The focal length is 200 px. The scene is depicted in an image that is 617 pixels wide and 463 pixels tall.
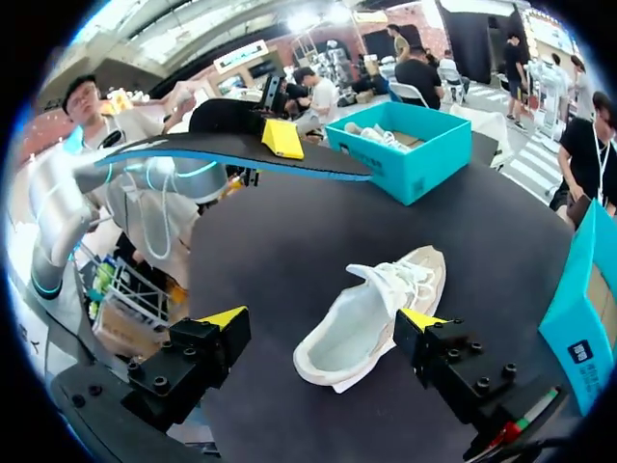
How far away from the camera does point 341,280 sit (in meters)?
0.390

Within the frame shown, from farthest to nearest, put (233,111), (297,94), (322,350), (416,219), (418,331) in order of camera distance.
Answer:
(297,94) > (416,219) > (322,350) > (233,111) > (418,331)

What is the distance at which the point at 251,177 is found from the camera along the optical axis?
22.3 centimetres

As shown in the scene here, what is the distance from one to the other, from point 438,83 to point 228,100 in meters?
2.202

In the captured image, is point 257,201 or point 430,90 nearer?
point 257,201

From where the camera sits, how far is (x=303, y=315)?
0.366m

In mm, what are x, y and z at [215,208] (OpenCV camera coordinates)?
(-472, -126, 804)

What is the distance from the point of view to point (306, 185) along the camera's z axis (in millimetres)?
654

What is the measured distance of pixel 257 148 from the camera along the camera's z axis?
0.133 meters

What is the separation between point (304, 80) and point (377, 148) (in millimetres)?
2041

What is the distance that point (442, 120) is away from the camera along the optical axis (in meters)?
0.463

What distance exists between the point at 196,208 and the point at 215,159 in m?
0.977

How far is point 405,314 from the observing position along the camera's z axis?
98 mm

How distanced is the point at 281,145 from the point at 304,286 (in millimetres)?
323

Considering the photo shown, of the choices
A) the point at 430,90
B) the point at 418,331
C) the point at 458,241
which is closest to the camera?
the point at 418,331

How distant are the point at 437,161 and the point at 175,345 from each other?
0.530m

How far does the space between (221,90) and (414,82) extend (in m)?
5.745

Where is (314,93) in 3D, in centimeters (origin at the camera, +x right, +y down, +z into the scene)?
(-8.5, -160.0, 184.1)

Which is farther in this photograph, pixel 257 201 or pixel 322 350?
pixel 257 201

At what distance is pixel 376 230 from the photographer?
1.442ft

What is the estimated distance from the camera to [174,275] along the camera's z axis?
80.1 cm

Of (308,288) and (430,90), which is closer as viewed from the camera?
(308,288)

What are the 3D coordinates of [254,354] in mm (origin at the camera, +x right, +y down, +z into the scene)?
(-135, 231, 337)
